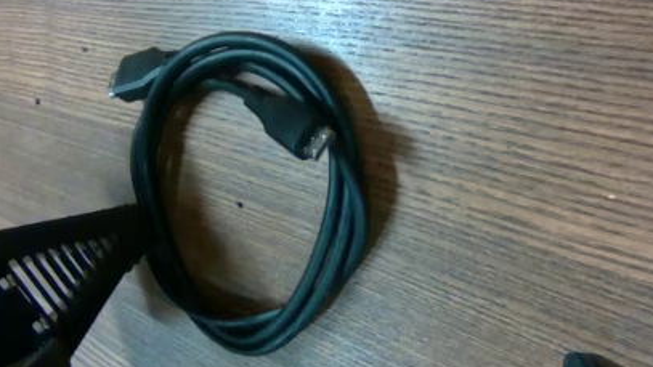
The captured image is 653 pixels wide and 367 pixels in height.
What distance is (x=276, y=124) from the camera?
0.18m

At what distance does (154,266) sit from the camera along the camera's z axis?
9.43 inches

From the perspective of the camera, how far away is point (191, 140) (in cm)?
22.6

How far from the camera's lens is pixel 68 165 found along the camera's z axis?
0.28 m

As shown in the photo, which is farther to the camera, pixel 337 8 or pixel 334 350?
pixel 334 350

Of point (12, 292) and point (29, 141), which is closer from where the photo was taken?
point (12, 292)

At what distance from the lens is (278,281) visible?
0.21 m

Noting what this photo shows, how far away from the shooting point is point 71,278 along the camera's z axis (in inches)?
8.23

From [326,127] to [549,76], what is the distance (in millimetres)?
70

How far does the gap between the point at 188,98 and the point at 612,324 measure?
0.581 ft

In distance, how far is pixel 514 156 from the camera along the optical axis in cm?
15.3

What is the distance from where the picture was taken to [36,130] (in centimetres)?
29.4

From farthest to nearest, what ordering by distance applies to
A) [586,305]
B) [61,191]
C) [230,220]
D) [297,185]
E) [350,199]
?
[61,191] > [230,220] > [297,185] > [350,199] > [586,305]

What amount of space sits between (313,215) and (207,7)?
9.5 centimetres

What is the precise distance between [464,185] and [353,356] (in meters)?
0.08

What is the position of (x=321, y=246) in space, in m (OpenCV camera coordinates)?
(-0.002, 0.022, 0.186)

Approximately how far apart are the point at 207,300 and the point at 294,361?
0.05 m

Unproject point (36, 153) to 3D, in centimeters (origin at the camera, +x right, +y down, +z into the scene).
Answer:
(-16.7, -1.8, 29.7)

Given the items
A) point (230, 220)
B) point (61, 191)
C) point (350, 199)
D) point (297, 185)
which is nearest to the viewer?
point (350, 199)

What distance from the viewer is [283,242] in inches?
8.09

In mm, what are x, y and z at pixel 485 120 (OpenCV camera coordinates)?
(48, -19, 157)

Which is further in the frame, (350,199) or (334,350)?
(334,350)

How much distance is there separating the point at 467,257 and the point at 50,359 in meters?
0.12
